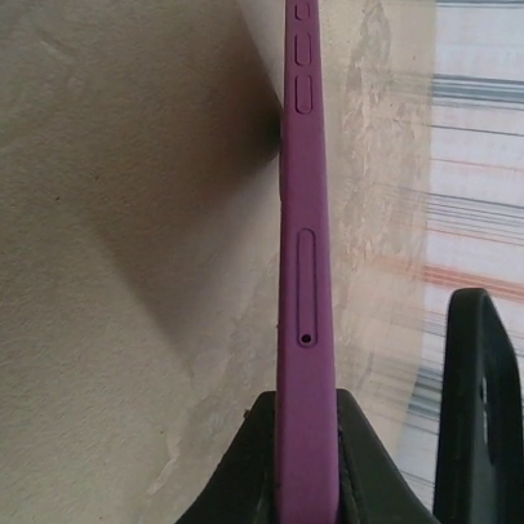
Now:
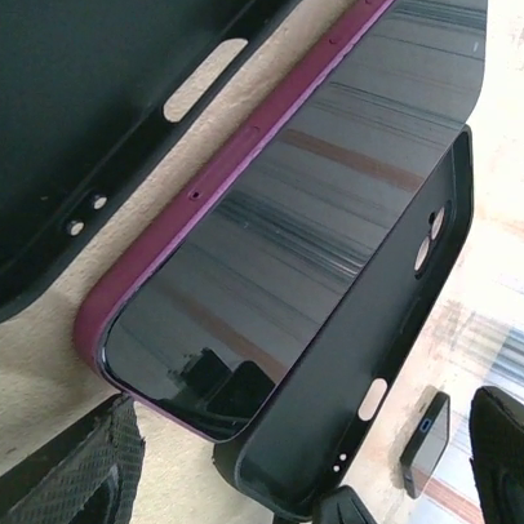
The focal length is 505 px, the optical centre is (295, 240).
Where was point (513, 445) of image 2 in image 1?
on the gripper
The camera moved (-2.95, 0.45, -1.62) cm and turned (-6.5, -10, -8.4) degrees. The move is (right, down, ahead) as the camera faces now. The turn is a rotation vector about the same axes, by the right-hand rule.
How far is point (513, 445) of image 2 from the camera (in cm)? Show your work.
In image 1: it moves with the camera, so can't triangulate
Depth by eye ≈ 7.6 cm
